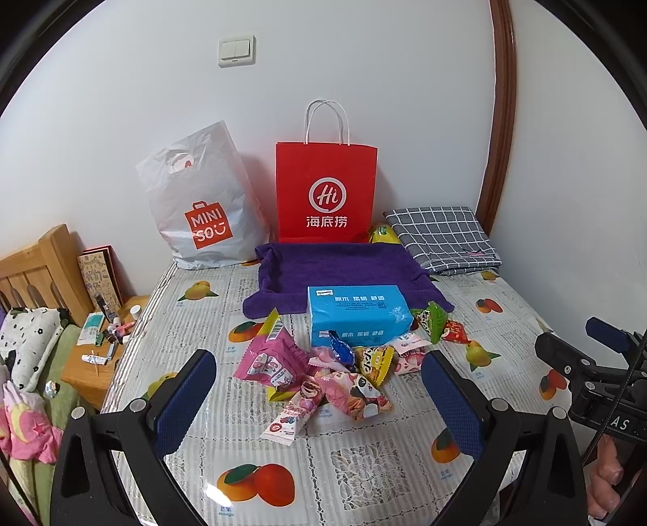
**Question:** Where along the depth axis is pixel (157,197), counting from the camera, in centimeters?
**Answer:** about 42.7 cm

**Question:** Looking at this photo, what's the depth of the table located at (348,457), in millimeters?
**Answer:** about 225 mm

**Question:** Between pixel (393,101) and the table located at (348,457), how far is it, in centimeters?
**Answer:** about 74.0 cm

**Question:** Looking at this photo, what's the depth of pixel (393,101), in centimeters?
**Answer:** about 50.5 cm

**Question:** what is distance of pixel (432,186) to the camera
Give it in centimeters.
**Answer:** about 66.5 cm

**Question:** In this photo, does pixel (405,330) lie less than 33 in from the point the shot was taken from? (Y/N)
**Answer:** Y

